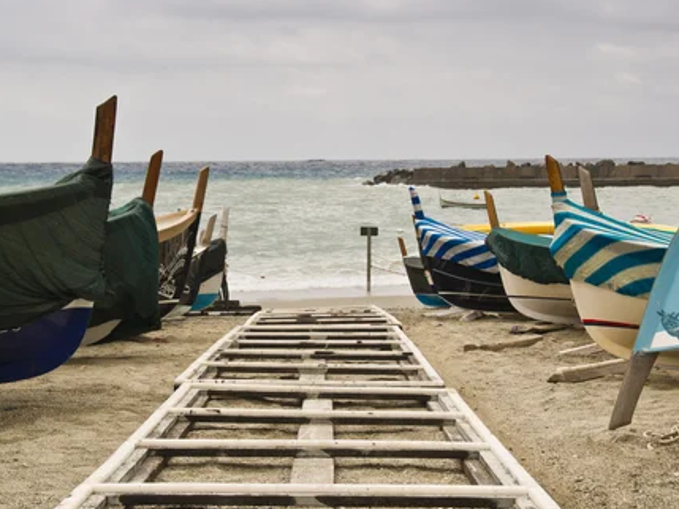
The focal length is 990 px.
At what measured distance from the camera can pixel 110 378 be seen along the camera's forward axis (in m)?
7.38

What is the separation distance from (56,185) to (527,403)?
3.40m

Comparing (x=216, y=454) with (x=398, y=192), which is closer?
(x=216, y=454)

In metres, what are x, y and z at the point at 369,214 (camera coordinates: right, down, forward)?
(1.12, -1.51, 37.36)

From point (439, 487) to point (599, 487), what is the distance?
3.19 ft

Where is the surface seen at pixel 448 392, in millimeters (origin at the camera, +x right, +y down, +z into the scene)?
(638, 811, 5834)

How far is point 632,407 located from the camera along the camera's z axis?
500 cm

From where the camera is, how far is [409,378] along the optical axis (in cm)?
694

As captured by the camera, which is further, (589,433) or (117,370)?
(117,370)

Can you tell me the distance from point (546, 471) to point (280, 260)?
62.9 feet

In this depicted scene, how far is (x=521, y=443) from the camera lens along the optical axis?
17.6 feet

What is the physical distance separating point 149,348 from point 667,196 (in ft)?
146

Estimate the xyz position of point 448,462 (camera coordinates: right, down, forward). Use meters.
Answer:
(0.50, 0.96, 4.58)

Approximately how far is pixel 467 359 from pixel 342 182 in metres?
63.5

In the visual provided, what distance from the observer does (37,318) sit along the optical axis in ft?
20.4

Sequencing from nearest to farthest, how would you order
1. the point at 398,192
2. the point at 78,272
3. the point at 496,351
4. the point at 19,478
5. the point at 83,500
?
the point at 83,500
the point at 19,478
the point at 78,272
the point at 496,351
the point at 398,192

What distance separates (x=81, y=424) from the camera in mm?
5592

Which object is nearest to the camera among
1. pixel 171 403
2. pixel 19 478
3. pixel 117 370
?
pixel 19 478

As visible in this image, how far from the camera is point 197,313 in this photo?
1387 cm

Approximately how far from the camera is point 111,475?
153 inches

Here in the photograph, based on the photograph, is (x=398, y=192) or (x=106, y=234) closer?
(x=106, y=234)

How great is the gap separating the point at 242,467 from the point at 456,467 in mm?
963

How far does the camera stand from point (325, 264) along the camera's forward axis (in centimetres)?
2254
